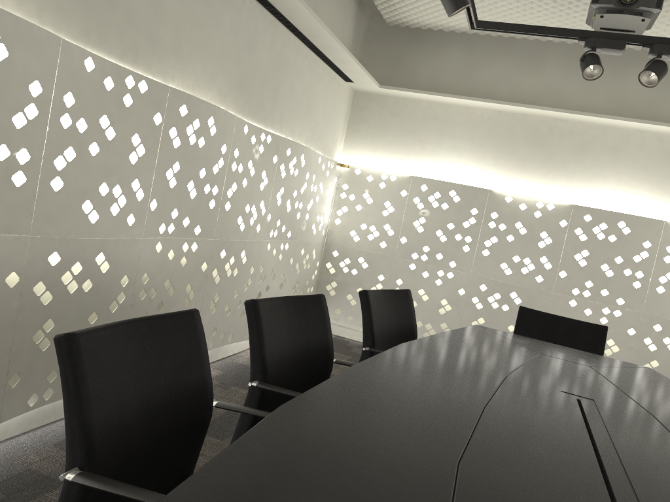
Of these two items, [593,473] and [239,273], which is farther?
[239,273]

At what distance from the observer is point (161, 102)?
2410mm

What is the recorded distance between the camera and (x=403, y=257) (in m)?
4.55

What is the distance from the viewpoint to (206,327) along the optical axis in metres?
3.19

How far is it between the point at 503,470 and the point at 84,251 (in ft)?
5.58

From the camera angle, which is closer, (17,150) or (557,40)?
(17,150)

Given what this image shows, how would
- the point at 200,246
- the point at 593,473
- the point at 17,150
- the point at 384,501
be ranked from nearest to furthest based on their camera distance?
the point at 384,501
the point at 593,473
the point at 17,150
the point at 200,246

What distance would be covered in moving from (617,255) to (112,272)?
3.36 m

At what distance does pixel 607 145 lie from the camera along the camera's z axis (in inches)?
166

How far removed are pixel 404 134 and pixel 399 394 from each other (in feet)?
11.8

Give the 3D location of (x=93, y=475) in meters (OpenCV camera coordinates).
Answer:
(-0.39, 0.36, 0.93)

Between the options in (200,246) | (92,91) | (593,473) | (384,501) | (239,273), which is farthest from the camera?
(239,273)

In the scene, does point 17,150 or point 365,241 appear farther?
point 365,241

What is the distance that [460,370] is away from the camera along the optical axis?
5.57 ft

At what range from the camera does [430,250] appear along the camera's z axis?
4495 millimetres

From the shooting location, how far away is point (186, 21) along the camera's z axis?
254cm

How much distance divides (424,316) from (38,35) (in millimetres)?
3365

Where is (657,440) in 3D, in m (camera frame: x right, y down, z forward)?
(0.78, 0.46, 1.40)

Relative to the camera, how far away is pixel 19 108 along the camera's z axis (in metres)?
1.77

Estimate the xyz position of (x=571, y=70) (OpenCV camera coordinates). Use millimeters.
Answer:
(1747, -1336, 4285)

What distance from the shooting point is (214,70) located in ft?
9.27

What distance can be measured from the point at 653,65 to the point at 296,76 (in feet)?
6.64

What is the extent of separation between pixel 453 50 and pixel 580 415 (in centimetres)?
366
